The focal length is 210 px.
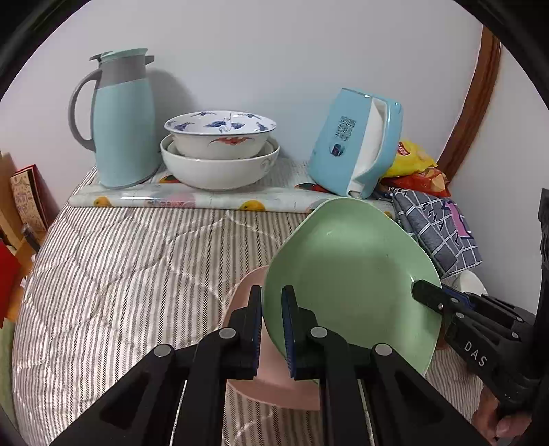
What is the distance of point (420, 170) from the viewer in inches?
15.21

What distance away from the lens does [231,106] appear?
1.167 feet

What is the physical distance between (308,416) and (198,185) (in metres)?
0.312

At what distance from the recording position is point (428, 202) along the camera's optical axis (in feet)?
1.108

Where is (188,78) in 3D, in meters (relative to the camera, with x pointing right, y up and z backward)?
(-0.157, 0.305, -0.293)

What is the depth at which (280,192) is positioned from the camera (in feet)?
1.051

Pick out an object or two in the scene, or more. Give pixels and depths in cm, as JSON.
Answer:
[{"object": "green plate", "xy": [347, 274], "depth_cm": 15.4}, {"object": "pale-blue thermos jug", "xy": [120, 117], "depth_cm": 21.6}, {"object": "pink plate", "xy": [240, 295], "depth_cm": 19.8}, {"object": "rolled fruit-print mat", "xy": [192, 199], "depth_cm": 28.3}]

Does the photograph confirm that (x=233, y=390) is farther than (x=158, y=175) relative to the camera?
No

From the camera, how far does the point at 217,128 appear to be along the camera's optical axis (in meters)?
0.360

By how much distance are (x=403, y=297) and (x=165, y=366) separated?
17.5cm

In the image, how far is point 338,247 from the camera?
6.34 inches

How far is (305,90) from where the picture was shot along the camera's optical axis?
350mm

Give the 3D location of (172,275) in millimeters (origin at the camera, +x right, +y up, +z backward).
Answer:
(-115, -43, -223)

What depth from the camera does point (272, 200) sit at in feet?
1.008

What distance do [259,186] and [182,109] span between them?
0.232m

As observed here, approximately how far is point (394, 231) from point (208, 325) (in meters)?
0.198

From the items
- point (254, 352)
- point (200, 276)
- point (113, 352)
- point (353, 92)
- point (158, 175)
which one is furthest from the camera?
point (158, 175)

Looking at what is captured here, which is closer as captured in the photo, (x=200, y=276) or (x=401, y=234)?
(x=401, y=234)
